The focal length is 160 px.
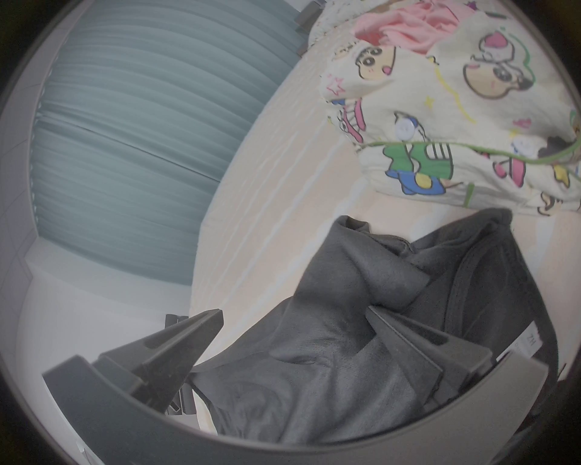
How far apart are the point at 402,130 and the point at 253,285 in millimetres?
267

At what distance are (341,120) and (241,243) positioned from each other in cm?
29.7

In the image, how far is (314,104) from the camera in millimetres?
286

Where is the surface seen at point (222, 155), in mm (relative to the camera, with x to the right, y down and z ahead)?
(-585, -666, 1210)

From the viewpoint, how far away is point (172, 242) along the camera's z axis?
1514 millimetres

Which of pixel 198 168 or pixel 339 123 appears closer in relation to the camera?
pixel 339 123

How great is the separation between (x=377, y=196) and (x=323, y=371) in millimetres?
161

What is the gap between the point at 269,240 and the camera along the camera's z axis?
0.251m

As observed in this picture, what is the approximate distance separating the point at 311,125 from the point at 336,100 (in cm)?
14.2

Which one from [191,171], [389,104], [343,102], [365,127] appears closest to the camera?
[389,104]

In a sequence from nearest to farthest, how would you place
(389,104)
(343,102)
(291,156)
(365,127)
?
(389,104)
(365,127)
(343,102)
(291,156)

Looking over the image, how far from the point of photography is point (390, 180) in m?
0.103

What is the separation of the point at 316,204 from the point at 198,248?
3.329 ft

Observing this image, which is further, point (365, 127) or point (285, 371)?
point (285, 371)

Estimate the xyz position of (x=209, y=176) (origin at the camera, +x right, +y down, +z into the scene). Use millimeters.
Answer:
(-721, -508, 1273)

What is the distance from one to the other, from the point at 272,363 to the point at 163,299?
2.311m

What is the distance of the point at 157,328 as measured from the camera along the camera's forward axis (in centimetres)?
154.2

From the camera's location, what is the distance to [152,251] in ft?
4.813

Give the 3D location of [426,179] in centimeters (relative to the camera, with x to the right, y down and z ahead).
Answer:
(8.5, -3.3, 7.5)

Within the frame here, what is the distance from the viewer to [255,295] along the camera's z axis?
23.4 centimetres

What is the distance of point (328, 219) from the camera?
0.169 metres

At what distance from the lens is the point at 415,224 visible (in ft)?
0.323

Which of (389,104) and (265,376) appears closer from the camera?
(389,104)
